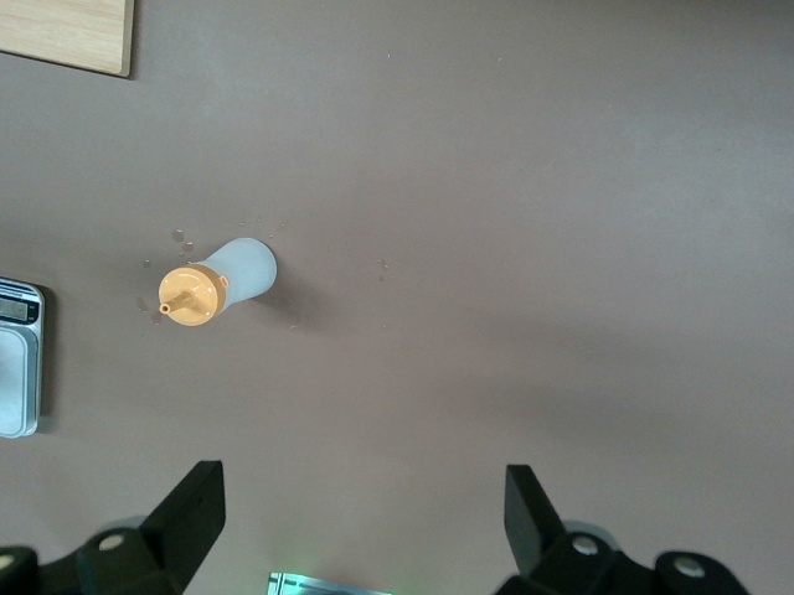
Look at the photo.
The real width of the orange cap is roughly six centimetres.
